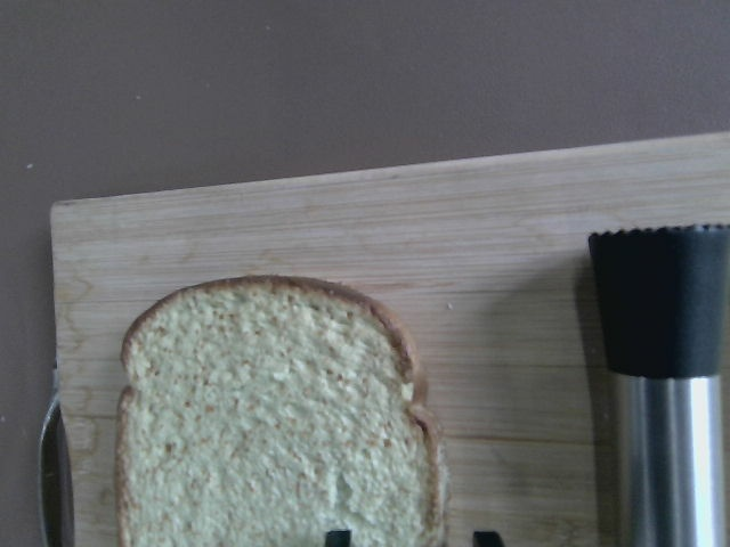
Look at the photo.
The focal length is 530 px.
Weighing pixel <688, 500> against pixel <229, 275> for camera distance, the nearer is pixel <688, 500>.
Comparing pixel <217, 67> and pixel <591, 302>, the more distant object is pixel <217, 67>.
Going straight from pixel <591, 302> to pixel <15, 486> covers 257 mm.
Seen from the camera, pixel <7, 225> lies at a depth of 241 mm.
